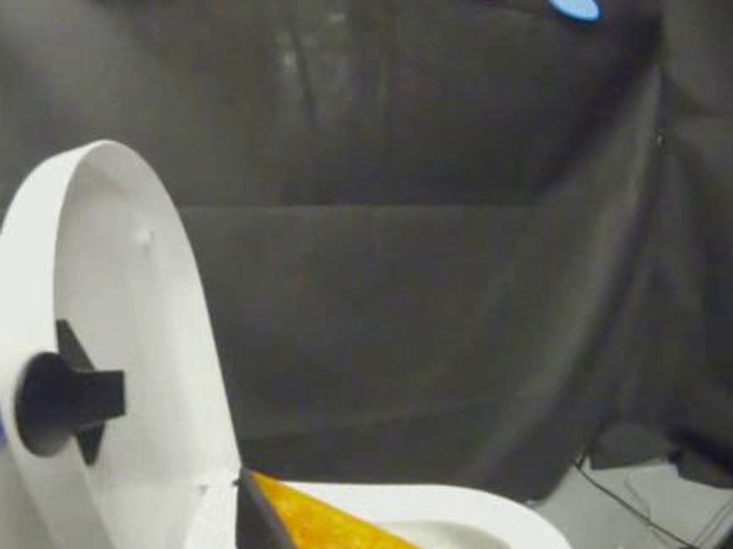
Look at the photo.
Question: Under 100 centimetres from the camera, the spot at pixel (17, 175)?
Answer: yes

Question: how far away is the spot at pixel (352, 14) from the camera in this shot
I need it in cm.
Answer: 67.8 centimetres from the camera.

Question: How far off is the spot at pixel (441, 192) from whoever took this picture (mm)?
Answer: Roughly 829 millimetres from the viewpoint.

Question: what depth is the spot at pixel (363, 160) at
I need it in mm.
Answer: 748 millimetres from the camera.

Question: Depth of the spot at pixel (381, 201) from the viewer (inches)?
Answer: That's 30.7 inches.

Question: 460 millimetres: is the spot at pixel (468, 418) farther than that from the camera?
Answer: yes

